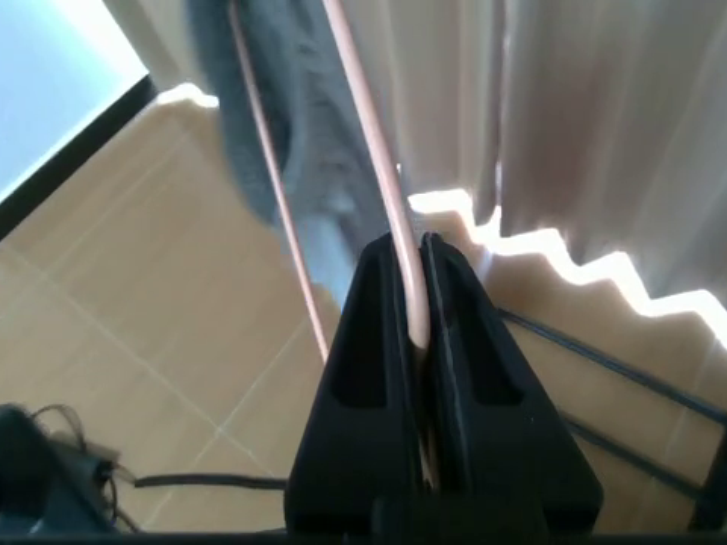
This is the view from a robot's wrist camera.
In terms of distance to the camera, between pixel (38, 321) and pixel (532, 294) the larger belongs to pixel (38, 321).
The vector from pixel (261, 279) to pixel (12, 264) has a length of 0.93 m.
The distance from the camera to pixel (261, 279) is 1.37 m.
